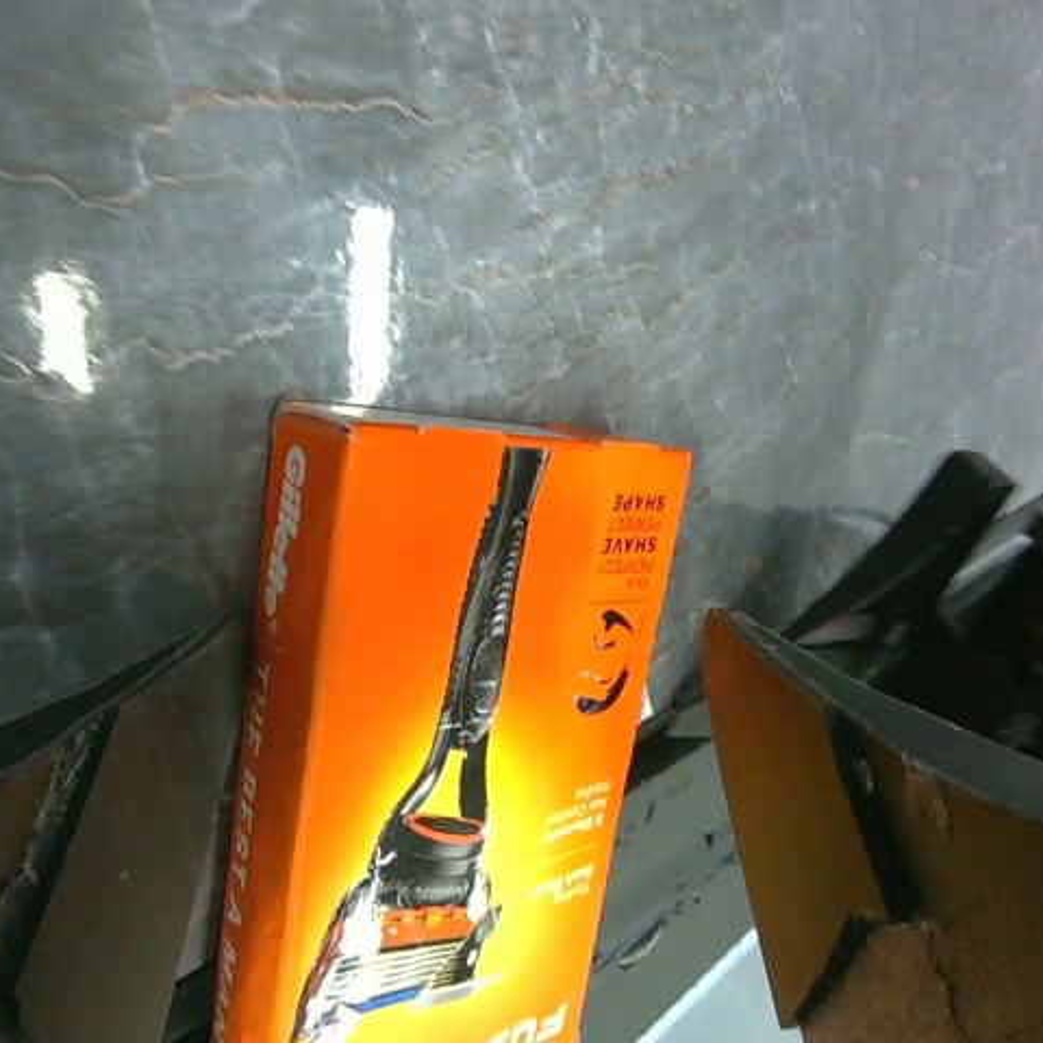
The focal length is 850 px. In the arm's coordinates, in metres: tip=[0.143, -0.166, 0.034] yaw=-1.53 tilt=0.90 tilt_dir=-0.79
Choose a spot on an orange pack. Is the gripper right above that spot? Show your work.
Orange pack: pixel (463, 574)
Going straight down, the gripper lands at: (440, 616)
Gap right in the picture ≈ 0.006 m
Gap up in the picture ≈ 0.007 m
Picture right, in the arm's axes = (cos(yaw), sin(yaw)) = (cos(-1.53), sin(-1.53)) = (0.041, -0.999)
Picture up, in the arm's axes = (-sin(yaw), cos(yaw)) = (0.999, 0.041)
Move = gap right · picture right + gap up · picture up = 0.006 · (0.041, -0.999) + 0.007 · (0.999, 0.041) = (0.007, -0.006) m
New position = tip + move = (0.143, -0.166) + (0.007, -0.006) = (0.150, -0.172) m
Length of the move = √(0.007² + (-0.006)²) = 0.009 m
Lined up (within 0.02 m)? 0.009 < 0.02, so yes
